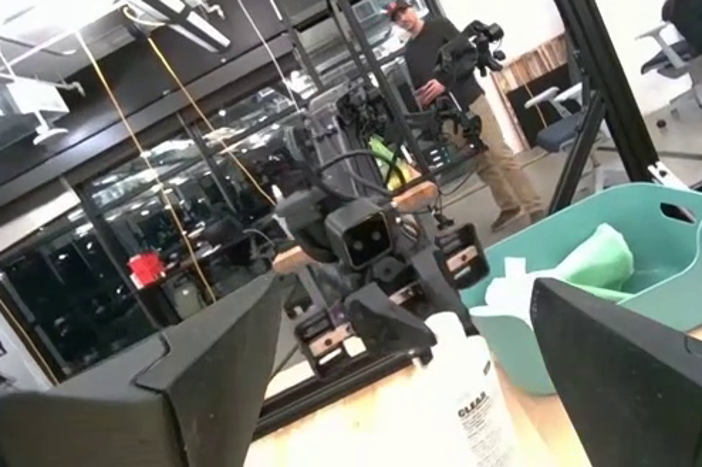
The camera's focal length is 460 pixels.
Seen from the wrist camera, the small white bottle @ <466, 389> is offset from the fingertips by 5.8 centimetres right.
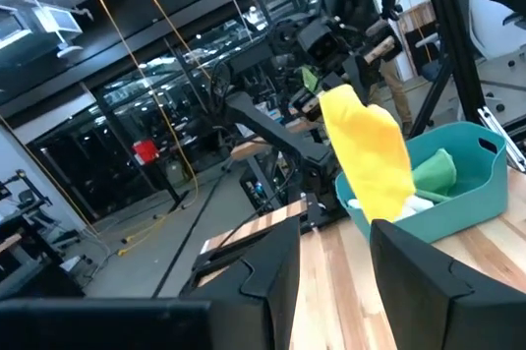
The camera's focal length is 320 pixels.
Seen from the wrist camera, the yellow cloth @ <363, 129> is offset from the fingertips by 5.9 centimetres right.
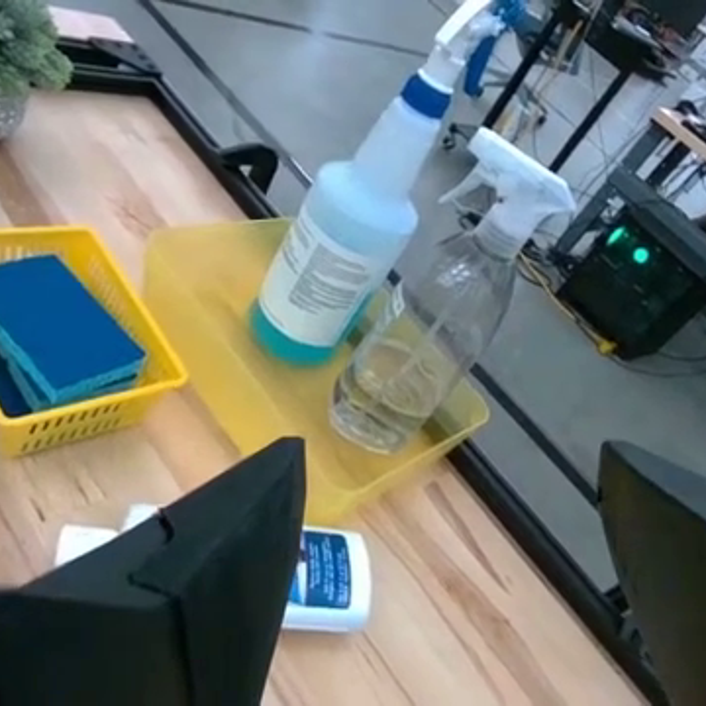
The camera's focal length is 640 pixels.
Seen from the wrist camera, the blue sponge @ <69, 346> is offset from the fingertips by 21.0 centimetres left.
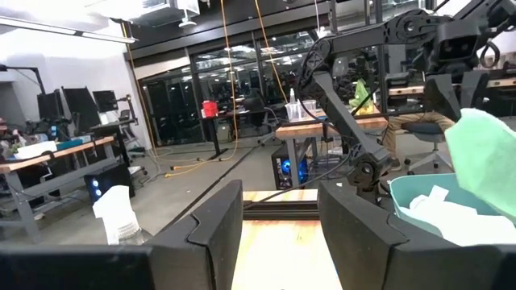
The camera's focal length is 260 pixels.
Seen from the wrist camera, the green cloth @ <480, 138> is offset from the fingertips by 25.4 centimetres right.
